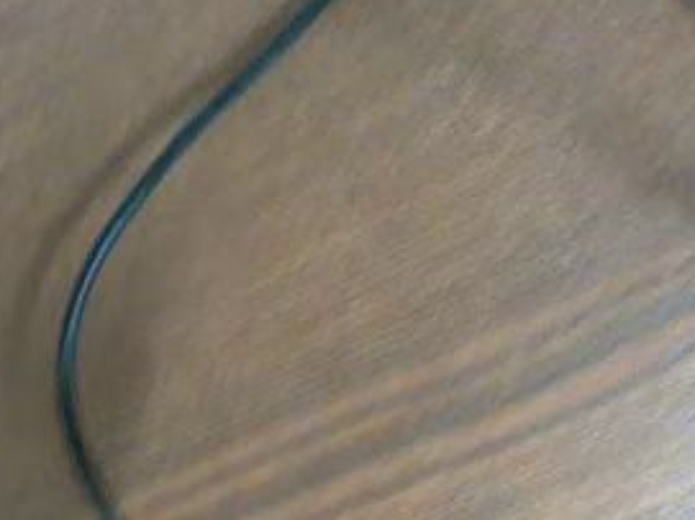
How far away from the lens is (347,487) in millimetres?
218

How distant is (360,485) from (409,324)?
1.76 inches

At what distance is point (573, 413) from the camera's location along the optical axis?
0.713ft

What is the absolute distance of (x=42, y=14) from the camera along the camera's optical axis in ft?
0.815

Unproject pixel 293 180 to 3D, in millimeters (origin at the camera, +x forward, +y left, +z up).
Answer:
(233, 16, 22)

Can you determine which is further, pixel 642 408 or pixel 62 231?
pixel 62 231

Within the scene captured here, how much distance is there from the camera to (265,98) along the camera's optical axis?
9.37 inches

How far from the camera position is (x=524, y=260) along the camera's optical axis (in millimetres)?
225

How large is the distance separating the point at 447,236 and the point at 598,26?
0.068 m

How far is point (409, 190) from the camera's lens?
23.0cm

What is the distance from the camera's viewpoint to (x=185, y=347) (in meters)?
0.228

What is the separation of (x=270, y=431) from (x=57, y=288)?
7.5 centimetres

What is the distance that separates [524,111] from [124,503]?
0.152 m

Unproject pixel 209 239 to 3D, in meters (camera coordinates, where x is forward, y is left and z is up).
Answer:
(0.232, 0.039, 0.006)

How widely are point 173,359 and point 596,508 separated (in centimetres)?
11.7

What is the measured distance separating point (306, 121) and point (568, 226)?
0.075 meters

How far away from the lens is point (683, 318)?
0.219m

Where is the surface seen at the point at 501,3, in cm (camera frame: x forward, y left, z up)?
(23.7, -4.0, 6.8)

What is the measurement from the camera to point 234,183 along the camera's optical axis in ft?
0.770

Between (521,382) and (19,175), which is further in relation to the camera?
(19,175)
